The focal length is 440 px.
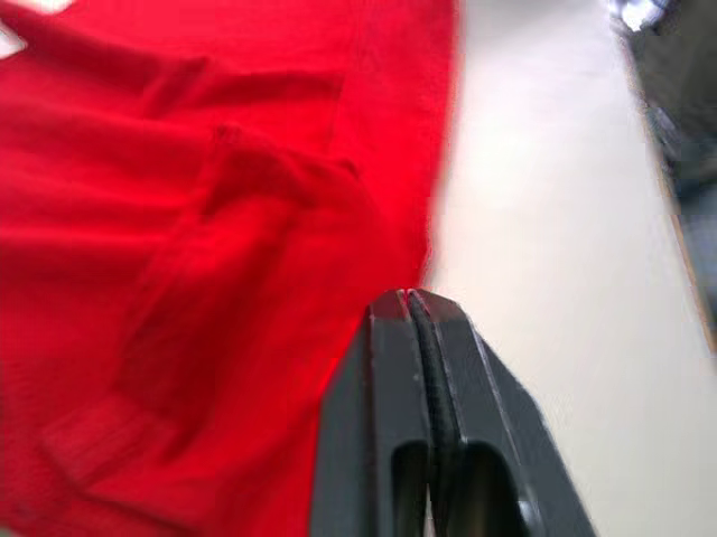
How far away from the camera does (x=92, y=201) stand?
163mm

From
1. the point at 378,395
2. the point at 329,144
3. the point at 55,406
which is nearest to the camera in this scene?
the point at 378,395

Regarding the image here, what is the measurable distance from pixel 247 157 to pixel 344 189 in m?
0.04

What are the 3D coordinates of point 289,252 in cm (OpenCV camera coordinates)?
(-2.2, -0.5, 13.9)

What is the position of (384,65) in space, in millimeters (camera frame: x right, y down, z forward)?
(13, -102, 220)

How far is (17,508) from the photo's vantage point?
0.364 feet

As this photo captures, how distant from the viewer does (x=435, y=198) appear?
17.9 cm

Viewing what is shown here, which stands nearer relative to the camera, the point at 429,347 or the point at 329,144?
the point at 429,347

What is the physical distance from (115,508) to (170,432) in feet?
0.07

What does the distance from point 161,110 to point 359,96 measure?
0.09m

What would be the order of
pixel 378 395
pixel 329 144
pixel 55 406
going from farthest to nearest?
pixel 329 144 > pixel 55 406 > pixel 378 395

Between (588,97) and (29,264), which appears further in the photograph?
(588,97)

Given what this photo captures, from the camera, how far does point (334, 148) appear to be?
181 millimetres

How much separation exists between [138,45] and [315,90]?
0.309ft

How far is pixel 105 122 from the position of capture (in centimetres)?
19.1

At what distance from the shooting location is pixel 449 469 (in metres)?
0.06

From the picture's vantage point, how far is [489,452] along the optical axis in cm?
5.7

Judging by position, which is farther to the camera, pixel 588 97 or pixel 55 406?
pixel 588 97

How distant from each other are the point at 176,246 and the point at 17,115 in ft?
0.41

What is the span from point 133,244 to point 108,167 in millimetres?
54

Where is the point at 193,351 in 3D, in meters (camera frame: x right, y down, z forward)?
(-0.045, 0.023, 0.120)

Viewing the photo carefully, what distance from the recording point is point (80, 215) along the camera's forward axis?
0.524 ft

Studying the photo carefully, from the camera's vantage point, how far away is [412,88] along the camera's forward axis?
0.21m
